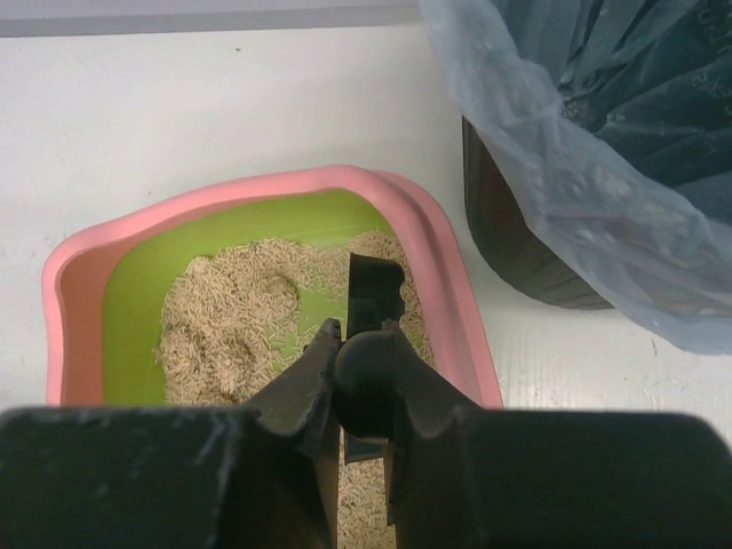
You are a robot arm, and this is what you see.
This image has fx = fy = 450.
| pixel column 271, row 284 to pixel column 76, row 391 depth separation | 4.1 in |
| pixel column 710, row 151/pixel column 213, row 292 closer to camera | Pixel column 710, row 151 |
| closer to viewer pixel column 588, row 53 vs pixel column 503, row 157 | Pixel column 503, row 157 |
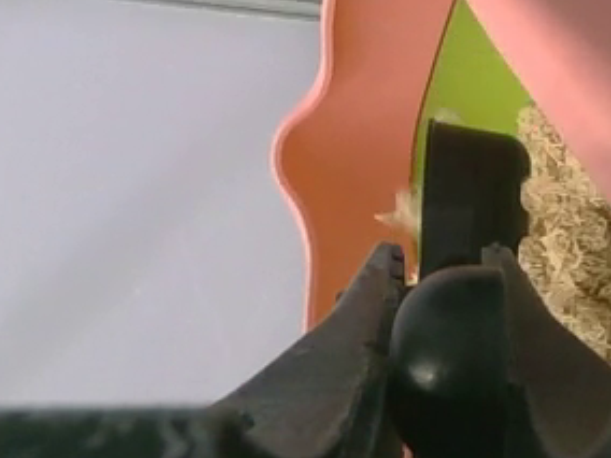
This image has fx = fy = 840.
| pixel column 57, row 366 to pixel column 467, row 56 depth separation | 17.8 in |
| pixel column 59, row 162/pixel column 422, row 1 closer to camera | Pixel column 422, row 1 |
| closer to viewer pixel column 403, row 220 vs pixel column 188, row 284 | Pixel column 403, row 220 |
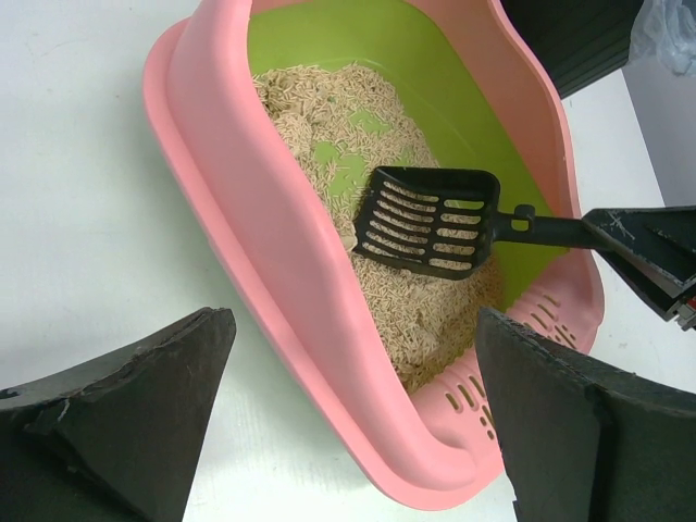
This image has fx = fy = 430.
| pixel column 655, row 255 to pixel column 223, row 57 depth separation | 3.2 in |
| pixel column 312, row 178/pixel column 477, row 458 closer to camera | Pixel column 477, row 458 |
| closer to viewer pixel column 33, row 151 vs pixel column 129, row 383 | Pixel column 129, row 383 |
